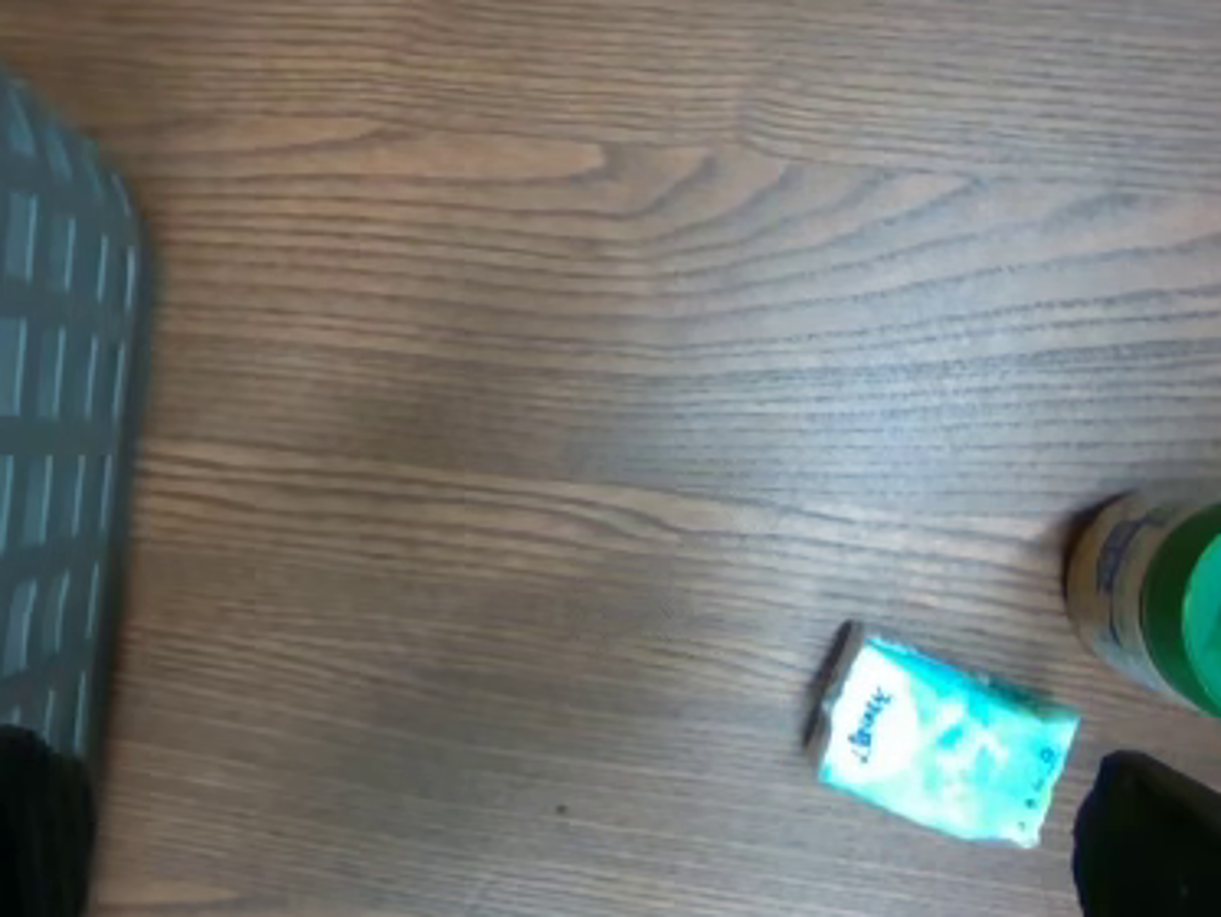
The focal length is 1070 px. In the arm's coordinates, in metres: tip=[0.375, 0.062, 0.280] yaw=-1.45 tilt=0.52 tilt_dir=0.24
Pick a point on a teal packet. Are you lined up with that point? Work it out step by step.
Teal packet: pixel (937, 745)
Spot straight below the gripper: (625, 559)
Error right in the image: about 0.102 m
Error up in the image: about -0.057 m
Image right, in the arm's axes = (cos(yaw), sin(yaw)) = (cos(-1.45), sin(-1.45)) = (0.121, -0.993)
Image up, in the arm's axes = (-sin(yaw), cos(yaw)) = (0.993, 0.121)
Move = error right * image right + error up * image up = 0.102 * (0.121, -0.993) + (-0.057) * (0.993, 0.121) = (-0.044, -0.108) m
Goal = tip + move = (0.375, 0.062) + (-0.044, -0.108) = (0.331, -0.046) m
Distance to move = sqrt((-0.044)^2 + (-0.108)^2) = 0.117 m
Lined up (within 0.02 m)? 0.117 >= 0.02, so no
